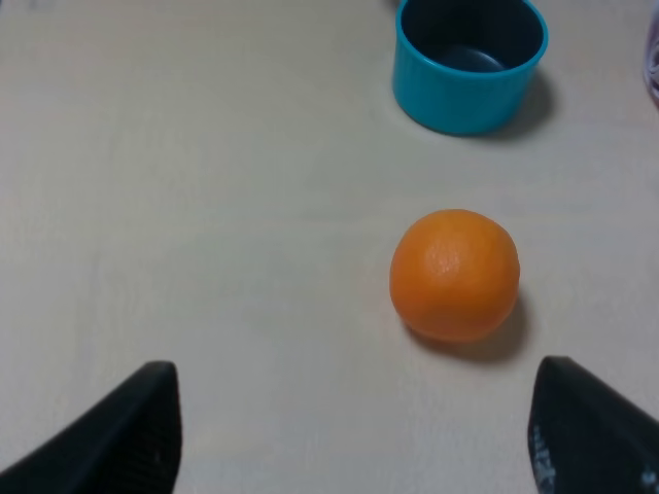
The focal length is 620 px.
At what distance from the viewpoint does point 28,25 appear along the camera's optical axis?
0.546 meters

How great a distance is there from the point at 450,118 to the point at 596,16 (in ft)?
0.734

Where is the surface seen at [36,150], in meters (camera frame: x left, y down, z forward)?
(0.215, -0.068, 0.466)

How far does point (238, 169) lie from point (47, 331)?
170mm

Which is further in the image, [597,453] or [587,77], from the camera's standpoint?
[587,77]

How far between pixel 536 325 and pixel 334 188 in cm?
16.7

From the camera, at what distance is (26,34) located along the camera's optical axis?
539mm

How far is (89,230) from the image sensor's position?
429 mm

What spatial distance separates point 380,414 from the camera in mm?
361

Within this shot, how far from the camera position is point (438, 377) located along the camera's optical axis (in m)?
0.376

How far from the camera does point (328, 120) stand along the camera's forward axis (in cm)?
49.2

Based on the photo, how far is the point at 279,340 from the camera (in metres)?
0.387

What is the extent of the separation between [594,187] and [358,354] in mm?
222

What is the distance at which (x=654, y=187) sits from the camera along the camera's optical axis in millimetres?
464

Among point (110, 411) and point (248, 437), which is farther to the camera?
point (248, 437)

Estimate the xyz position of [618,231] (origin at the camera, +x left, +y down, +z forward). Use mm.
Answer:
(-202, -9, 441)

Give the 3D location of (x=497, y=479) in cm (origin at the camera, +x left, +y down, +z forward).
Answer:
(-9.2, 12.8, 34.2)

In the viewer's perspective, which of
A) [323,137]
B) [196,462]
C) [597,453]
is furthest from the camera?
[323,137]

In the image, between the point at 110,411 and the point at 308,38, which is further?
the point at 308,38

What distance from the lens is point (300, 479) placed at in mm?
339

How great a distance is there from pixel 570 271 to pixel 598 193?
0.075 m

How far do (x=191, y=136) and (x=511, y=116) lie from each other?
0.813ft

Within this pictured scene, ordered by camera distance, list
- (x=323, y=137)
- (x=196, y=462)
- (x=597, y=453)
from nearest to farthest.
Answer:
(x=597, y=453) < (x=196, y=462) < (x=323, y=137)
